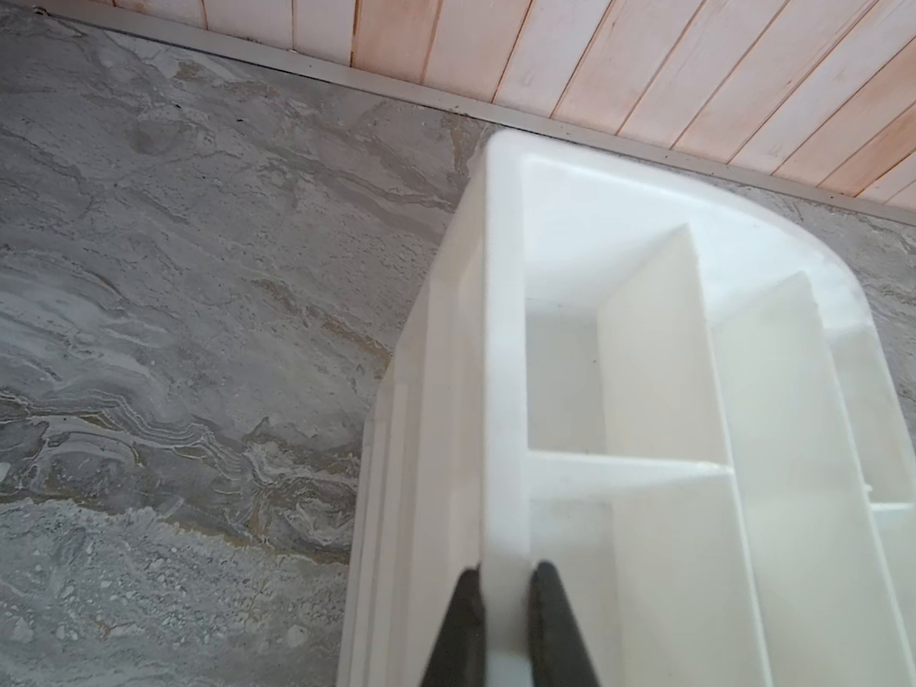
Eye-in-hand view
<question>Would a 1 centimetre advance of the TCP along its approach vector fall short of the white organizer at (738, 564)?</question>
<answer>yes</answer>
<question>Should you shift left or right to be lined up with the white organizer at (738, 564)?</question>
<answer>Right, as far as I can tell.</answer>
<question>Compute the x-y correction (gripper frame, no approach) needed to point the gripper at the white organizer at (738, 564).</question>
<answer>It's 59 mm to the right and 33 mm down.</answer>
